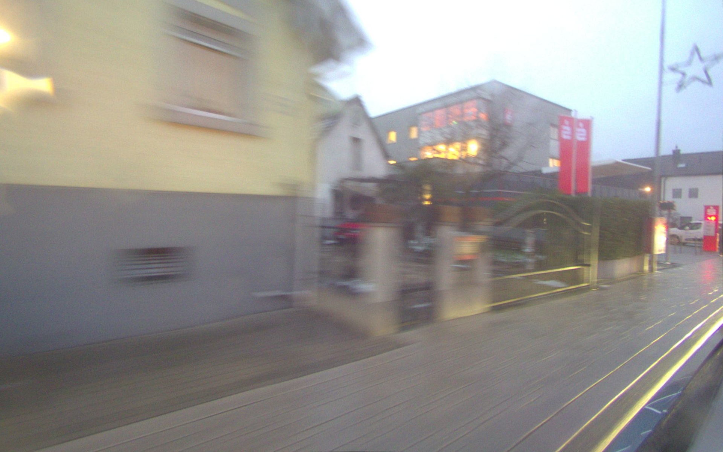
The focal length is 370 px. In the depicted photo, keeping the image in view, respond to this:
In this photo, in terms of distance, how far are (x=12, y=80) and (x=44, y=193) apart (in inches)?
41.6

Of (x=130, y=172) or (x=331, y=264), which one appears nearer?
(x=130, y=172)

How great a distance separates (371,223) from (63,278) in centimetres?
318

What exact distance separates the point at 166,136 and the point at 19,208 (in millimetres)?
1487

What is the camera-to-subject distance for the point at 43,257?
11.4ft

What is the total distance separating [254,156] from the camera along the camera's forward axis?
501cm

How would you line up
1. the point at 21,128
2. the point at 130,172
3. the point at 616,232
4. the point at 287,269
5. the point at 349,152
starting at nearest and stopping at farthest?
the point at 21,128 → the point at 130,172 → the point at 287,269 → the point at 616,232 → the point at 349,152

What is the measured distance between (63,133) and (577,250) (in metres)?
9.61

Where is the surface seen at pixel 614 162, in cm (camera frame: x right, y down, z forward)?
(1548, -339, 2244)

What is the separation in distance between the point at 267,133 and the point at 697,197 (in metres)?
47.4

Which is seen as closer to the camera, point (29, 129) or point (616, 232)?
point (29, 129)

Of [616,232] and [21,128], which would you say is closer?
[21,128]

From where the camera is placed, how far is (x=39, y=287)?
3469 millimetres

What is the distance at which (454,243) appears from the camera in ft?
17.3

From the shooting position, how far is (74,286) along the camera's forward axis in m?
3.64

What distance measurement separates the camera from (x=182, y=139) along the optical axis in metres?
4.39

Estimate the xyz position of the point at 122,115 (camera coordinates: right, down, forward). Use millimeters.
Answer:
(-2472, -1078, 3946)

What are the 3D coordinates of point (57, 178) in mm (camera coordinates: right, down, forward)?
(-2895, -399, 3616)

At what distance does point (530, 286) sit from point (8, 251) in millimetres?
8358

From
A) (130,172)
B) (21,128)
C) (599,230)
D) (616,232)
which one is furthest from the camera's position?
(616,232)

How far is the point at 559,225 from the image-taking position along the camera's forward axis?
8.98 metres

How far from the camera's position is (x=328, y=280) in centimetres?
783

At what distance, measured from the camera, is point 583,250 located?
864cm
